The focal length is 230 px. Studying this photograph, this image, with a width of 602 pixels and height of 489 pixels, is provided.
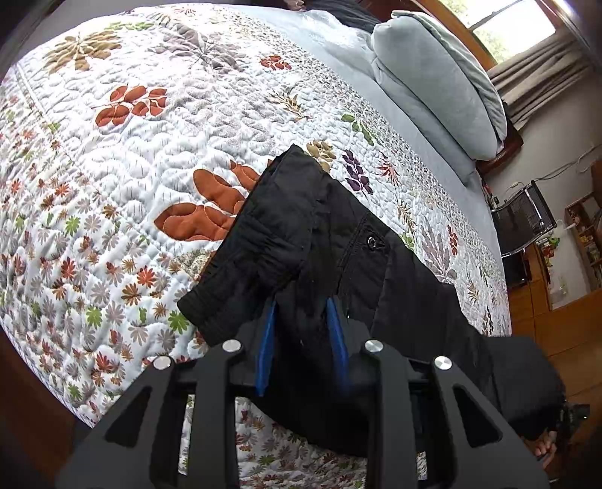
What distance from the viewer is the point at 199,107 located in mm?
205

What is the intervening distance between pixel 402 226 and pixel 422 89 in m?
0.692

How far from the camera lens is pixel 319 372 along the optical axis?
145 millimetres

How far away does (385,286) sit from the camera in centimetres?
20.6

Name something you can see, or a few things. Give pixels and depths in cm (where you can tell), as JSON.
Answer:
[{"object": "floral quilt", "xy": [132, 169], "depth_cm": 14.1}, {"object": "black chair", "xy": [523, 222]}]

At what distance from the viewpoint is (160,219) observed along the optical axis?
148 millimetres

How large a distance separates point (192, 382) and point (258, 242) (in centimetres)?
10.5

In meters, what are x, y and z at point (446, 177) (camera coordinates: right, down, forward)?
(0.568, -0.274, 0.749)

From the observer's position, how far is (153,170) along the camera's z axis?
0.153 m

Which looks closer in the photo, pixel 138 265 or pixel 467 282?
pixel 138 265

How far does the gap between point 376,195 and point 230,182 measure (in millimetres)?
255

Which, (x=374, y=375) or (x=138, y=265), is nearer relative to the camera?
(x=374, y=375)

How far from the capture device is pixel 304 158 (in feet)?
0.653

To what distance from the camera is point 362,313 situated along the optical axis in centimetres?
18.1

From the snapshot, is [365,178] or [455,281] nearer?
[365,178]

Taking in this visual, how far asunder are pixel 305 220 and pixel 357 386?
12.4 centimetres

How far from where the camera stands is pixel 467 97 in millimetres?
594

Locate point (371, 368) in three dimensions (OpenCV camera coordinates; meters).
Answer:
(0.024, 0.042, 0.069)
